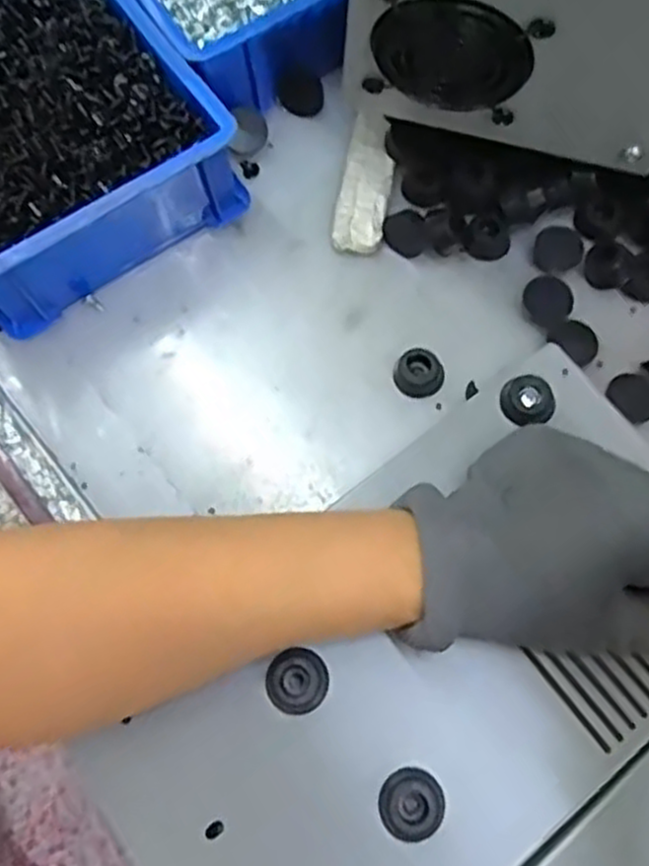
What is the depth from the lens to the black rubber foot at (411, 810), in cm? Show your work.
Edges: (412, 767), (412, 844)
Actual span across the view ~ 2.9 cm
Span in pixels = 844 - 767 = 77 px
Focal length ~ 780 px
Depth = focal length * actual span / span in pixels = 780 * 2.9 / 77 = 29.4 cm
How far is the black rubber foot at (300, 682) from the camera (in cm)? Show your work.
Edges: (296, 648), (296, 717)
Actual span across the view ~ 2.8 cm
Span in pixels = 717 - 648 = 69 px
Depth = focal length * actual span / span in pixels = 780 * 2.8 / 69 = 31.7 cm
